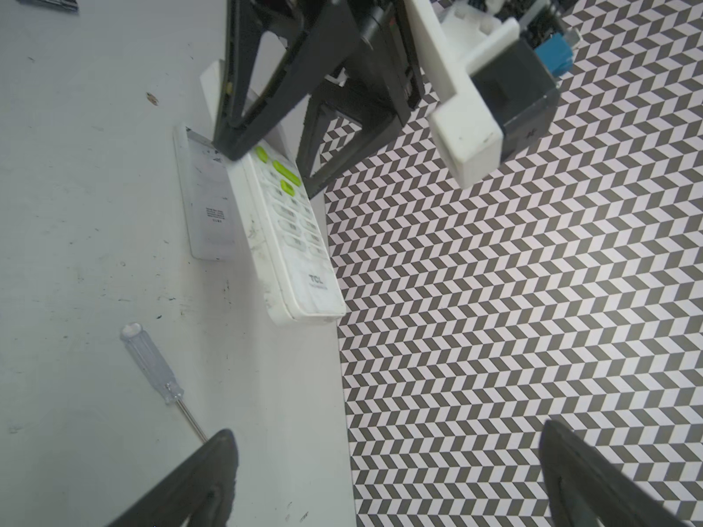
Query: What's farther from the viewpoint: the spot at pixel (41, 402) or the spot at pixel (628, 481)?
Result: The spot at pixel (41, 402).
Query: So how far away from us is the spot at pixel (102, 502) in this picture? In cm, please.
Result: 22.0cm.
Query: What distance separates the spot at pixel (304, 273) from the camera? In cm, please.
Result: 14.2cm.
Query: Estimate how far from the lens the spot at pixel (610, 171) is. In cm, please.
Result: 48.2cm.
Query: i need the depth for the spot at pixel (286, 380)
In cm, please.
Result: 43.6cm.
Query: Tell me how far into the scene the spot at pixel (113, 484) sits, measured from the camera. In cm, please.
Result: 22.8cm.
